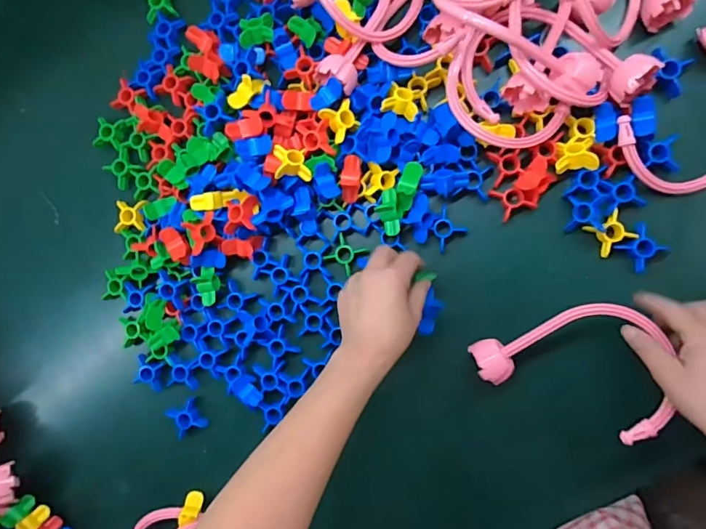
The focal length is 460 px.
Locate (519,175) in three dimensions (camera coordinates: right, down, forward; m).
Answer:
(0.190, -0.102, 0.528)

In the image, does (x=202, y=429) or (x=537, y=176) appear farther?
(x=202, y=429)

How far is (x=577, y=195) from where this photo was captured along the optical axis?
535 millimetres

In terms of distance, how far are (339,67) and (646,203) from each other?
1.225 ft

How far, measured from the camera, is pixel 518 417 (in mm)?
588

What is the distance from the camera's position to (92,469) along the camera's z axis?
25.52 inches

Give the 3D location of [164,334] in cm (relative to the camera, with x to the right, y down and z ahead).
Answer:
(-23.8, 8.8, 58.2)

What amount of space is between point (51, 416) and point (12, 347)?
4.56 inches

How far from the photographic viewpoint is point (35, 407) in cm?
66.3

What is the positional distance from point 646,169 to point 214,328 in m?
0.532

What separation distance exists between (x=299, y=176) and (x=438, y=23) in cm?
23.4

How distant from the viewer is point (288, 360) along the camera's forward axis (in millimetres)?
577

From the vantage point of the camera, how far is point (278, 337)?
571 millimetres

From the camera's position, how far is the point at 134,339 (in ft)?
2.020

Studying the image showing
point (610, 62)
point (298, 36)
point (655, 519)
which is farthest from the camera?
point (655, 519)

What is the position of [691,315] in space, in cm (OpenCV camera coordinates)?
(32.2, 4.9, 44.2)

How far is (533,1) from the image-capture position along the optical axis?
0.537 meters

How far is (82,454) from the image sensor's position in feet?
2.144

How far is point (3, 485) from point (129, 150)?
45.9cm

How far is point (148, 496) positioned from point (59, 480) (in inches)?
5.50

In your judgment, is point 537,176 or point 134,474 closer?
point 537,176

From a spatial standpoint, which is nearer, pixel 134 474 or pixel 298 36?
pixel 298 36

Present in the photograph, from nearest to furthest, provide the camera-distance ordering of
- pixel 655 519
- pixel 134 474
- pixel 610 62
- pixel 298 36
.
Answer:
pixel 610 62, pixel 298 36, pixel 134 474, pixel 655 519
